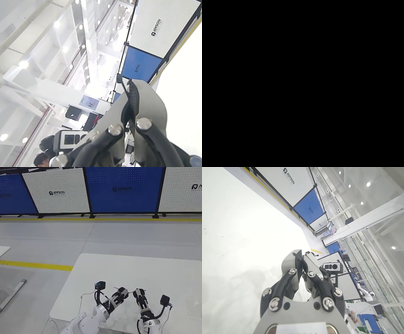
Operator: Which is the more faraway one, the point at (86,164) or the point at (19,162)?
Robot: the point at (19,162)
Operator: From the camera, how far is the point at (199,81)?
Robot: ~0.28 meters
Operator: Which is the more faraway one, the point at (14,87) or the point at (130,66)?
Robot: the point at (14,87)
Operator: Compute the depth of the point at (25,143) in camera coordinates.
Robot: ~5.42 meters
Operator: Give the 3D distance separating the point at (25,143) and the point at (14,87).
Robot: ~2.43 meters
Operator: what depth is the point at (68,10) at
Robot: ~4.89 meters
